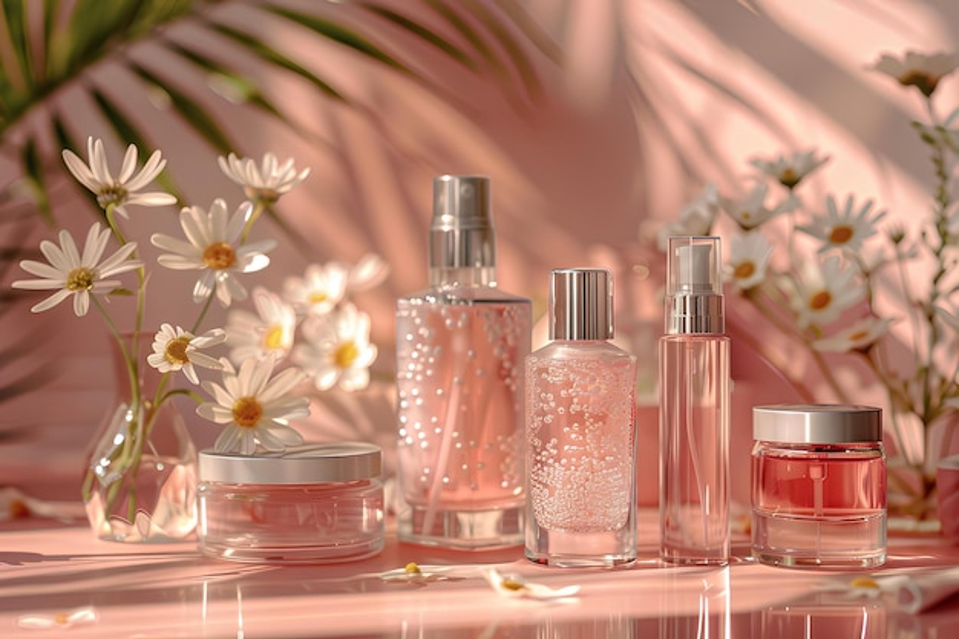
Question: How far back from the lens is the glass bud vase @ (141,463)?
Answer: Around 742 mm

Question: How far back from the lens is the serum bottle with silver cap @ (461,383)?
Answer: Around 743 mm

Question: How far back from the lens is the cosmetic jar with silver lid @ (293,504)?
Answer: Around 698 mm

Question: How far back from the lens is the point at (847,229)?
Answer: Around 782 mm

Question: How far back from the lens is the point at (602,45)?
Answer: Around 843 mm

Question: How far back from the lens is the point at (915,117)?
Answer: Around 816 mm

